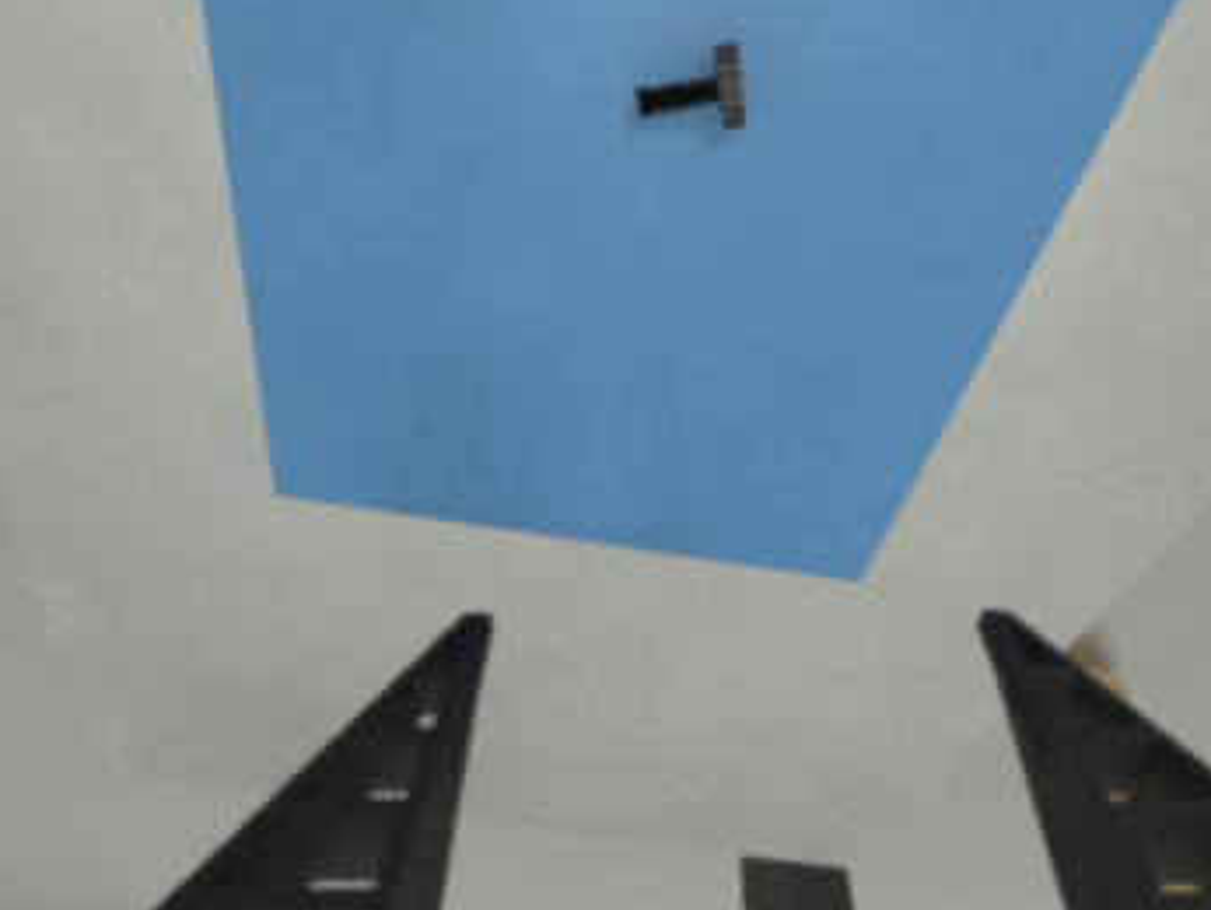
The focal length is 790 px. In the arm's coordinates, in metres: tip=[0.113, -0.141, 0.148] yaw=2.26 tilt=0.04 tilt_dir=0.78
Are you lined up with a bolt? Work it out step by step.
Bolt: pixel (701, 92)
Going straight down, the gripper lands at: (698, 170)
Gap right in the picture ≈ 0.000 m
Gap up in the picture ≈ 0.035 m
Picture right, in the arm's axes = (cos(yaw), sin(yaw)) = (cos(2.26), sin(2.26)) = (-0.636, 0.772)
Picture up, in the arm's axes = (-sin(yaw), cos(yaw)) = (-0.772, -0.636)
Move = gap right · picture right + gap up · picture up = 0.000 · (-0.636, 0.772) + 0.035 · (-0.772, -0.636) = (-0.027, -0.022) m
Goal = tip + move = (0.113, -0.141) + (-0.027, -0.022) = (0.086, -0.163) m
Length of the move = √((-0.027)² + (-0.022)²) = 0.035 m
Lined up (within 0.02 m)? 0.035 ≥ 0.02, so no
